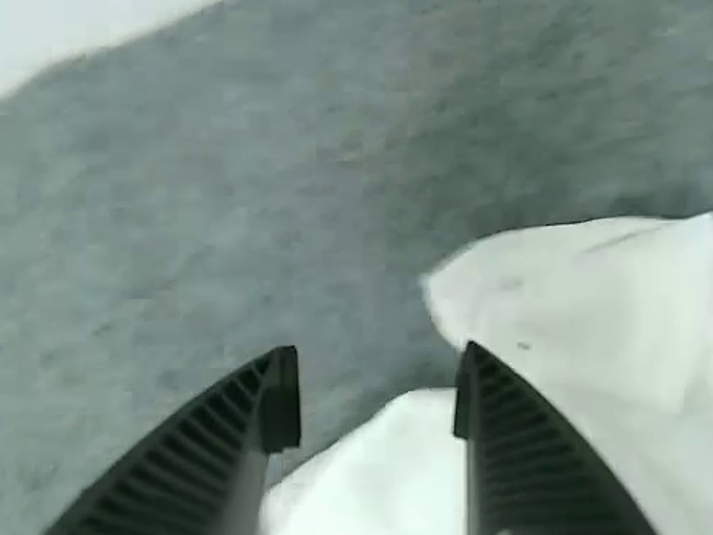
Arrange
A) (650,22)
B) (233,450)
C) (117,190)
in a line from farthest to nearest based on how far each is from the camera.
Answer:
(117,190) → (650,22) → (233,450)

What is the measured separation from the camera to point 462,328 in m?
0.265

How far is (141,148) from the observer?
0.308 m

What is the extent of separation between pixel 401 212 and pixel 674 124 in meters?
0.116

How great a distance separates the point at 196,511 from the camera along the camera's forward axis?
8.9 cm

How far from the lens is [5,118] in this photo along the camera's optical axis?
32.4 centimetres

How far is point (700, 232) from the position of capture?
0.844ft

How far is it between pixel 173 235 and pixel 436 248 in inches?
4.72

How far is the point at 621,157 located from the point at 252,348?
6.81 inches

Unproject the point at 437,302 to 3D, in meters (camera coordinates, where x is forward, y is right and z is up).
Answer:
(0.268, 0.033, -0.014)

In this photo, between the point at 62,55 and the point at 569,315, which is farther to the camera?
the point at 62,55

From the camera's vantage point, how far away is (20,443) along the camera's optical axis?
0.287 m

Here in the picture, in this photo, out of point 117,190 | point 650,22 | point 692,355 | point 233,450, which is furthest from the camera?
point 117,190

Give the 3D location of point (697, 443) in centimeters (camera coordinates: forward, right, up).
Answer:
(24.1, 12.3, -6.4)

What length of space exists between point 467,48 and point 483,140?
4.5cm

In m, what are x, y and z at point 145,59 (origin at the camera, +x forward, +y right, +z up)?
(0.317, -0.104, 0.103)

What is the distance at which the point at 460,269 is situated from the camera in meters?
0.270

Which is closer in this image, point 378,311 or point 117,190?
point 378,311

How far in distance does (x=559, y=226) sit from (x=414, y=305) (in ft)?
0.220

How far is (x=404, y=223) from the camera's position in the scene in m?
0.278

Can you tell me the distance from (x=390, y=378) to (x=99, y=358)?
0.131 metres

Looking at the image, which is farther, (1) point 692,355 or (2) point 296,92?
(2) point 296,92

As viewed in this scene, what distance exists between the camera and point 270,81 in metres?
0.304
